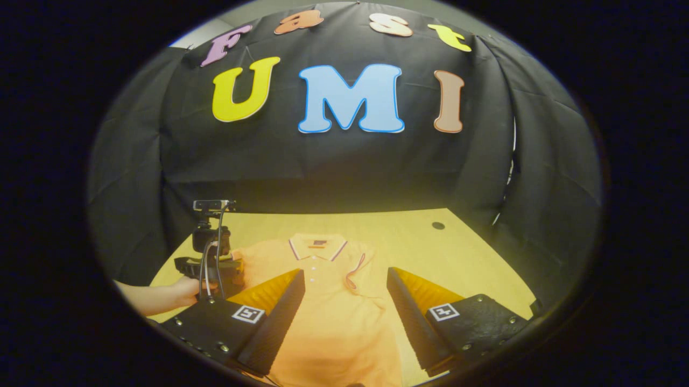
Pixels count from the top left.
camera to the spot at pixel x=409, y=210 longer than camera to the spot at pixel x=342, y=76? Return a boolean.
True
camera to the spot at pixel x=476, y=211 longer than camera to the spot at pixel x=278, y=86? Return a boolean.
True
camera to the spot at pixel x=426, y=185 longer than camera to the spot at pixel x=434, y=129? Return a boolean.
True
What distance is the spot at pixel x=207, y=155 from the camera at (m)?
0.514m
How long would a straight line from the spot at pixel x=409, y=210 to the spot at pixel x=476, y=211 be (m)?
0.349m
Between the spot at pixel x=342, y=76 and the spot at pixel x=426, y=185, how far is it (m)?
0.577m
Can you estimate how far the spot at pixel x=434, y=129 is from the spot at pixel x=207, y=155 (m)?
0.900m
